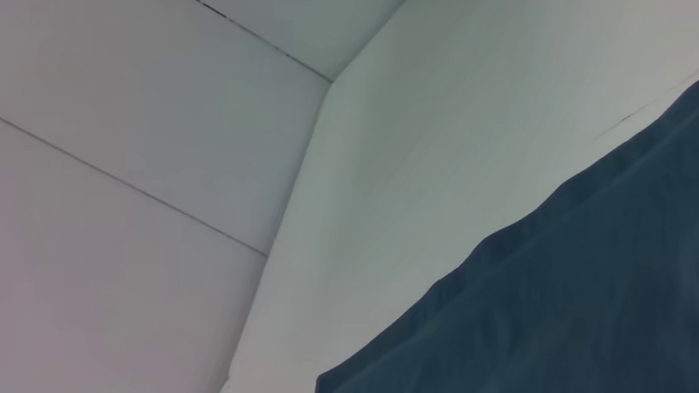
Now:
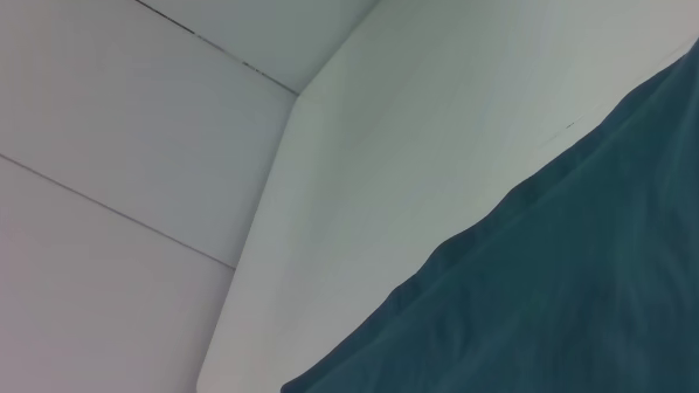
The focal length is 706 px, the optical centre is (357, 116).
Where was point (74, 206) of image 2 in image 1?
[109, 190]
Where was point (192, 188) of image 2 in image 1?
[225, 174]
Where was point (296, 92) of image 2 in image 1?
[330, 79]
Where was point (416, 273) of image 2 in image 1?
[459, 267]
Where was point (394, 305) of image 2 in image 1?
[435, 300]
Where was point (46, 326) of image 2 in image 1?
[81, 309]
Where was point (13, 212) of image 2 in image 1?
[49, 195]
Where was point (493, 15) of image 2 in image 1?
[539, 2]
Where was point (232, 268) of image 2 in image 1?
[264, 255]
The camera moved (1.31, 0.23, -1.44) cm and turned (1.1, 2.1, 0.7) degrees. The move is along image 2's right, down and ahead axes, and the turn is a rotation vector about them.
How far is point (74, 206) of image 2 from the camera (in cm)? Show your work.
In image 1: (109, 190)
Lens distortion: small
Corrected for the turn = (109, 190) rotated by (-1.1, -2.1, -0.7) degrees = (80, 208)
Shift in x = 80 - 74 = 6 px, too small to triangulate
Depth ≈ 102.9 cm
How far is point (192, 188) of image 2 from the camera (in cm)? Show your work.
In image 1: (225, 174)
Lens distortion: small
Corrected for the turn = (225, 174) rotated by (-1.1, -2.1, -0.7) degrees = (199, 190)
Shift in x = 199 - 192 = 7 px, too small to triangulate
Depth ≈ 114.3 cm
